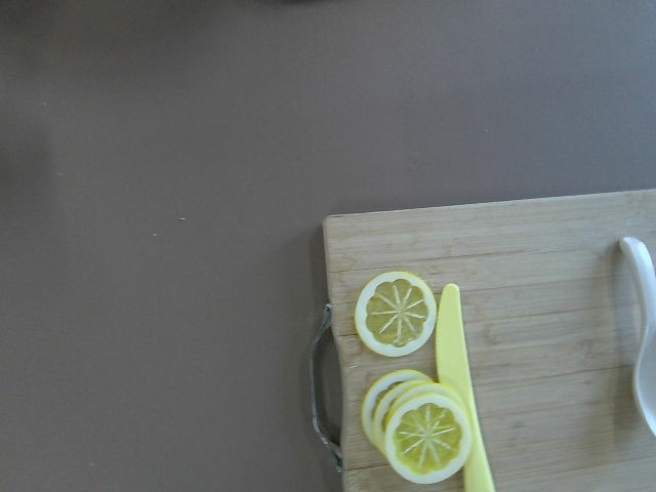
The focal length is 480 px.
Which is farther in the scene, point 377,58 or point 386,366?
point 377,58

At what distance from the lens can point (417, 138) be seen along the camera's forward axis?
1.196 feet

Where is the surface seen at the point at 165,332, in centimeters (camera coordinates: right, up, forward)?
(-11.1, -5.7, 32.6)

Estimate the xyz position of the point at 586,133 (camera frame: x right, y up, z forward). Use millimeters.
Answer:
(208, 93, 383)

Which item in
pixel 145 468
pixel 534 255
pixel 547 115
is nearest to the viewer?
pixel 145 468

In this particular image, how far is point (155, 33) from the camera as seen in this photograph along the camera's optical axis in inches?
13.68

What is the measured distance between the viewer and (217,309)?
0.33m

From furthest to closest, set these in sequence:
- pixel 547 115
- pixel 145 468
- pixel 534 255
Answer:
pixel 547 115, pixel 534 255, pixel 145 468

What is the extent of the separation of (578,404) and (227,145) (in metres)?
0.32

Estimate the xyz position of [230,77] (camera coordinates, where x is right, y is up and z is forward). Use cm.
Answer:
(-7.2, 12.6, 35.1)

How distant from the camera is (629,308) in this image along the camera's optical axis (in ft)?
1.17

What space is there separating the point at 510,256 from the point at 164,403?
26.5 cm

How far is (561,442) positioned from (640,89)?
0.952ft

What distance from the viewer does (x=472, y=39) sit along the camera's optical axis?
1.244 ft

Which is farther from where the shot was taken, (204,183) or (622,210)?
(622,210)

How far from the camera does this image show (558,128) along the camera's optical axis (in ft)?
1.25

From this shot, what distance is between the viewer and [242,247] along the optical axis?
1.112 ft

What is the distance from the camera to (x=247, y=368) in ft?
1.08

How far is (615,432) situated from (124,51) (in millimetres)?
450

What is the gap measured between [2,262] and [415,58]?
33.1 cm

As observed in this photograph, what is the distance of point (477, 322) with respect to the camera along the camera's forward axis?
0.34 metres

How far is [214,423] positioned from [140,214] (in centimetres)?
15.3

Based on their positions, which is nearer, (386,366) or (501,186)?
(386,366)
